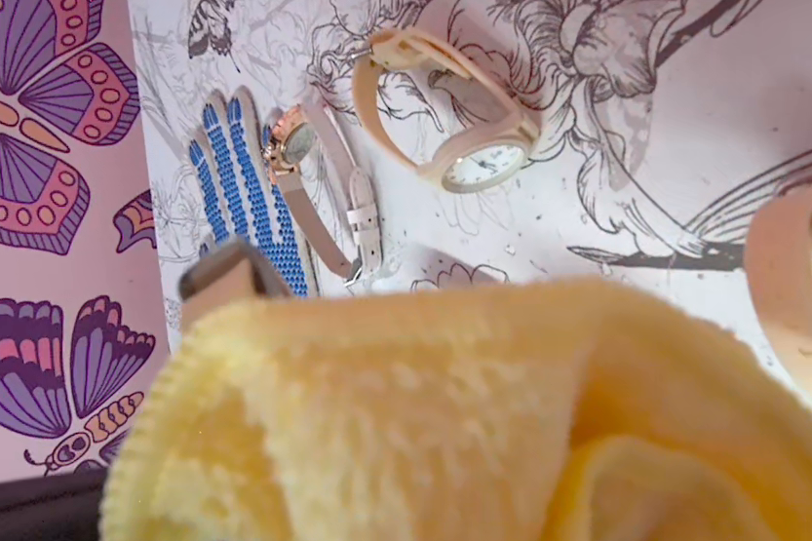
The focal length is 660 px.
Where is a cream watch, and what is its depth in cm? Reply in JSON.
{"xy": [307, 127], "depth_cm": 31.3}
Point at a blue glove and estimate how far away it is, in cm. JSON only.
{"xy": [229, 143], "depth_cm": 38.3}
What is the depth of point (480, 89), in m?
0.23
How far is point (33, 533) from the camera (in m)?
0.09
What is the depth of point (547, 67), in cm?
21.1
